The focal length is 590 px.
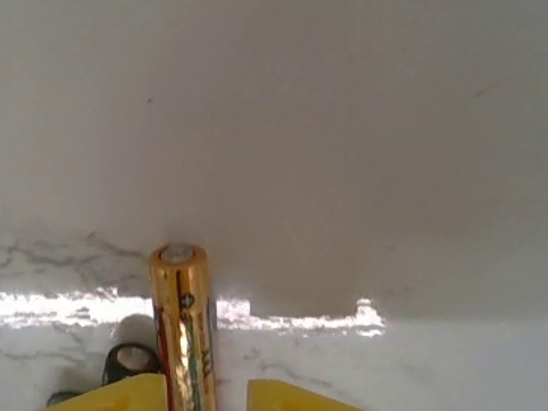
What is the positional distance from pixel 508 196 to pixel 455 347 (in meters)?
0.03

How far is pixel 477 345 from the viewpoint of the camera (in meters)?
0.11

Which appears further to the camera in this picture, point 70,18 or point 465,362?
point 465,362

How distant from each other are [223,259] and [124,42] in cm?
4.1

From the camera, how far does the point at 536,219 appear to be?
10.6cm

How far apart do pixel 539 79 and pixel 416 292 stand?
4.1cm

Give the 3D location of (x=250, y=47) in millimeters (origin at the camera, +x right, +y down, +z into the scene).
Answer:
(-4, -25, 94)

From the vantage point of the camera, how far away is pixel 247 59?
0.311ft

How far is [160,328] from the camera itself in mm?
103

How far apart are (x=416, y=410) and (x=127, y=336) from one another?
0.06 metres

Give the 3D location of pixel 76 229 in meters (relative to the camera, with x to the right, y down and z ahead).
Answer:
(-0.036, 0.004, 0.104)

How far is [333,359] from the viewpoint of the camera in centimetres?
11.5

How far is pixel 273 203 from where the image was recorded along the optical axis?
0.339 feet

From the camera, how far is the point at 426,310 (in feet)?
0.37

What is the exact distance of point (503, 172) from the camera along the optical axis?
4.04 inches

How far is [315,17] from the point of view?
0.304 ft

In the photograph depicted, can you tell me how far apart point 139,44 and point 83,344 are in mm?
58

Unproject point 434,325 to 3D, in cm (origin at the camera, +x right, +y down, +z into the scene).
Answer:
(2.9, 2.2, 11.3)

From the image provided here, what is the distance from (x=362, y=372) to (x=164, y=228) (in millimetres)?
47

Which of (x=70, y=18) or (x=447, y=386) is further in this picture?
(x=447, y=386)
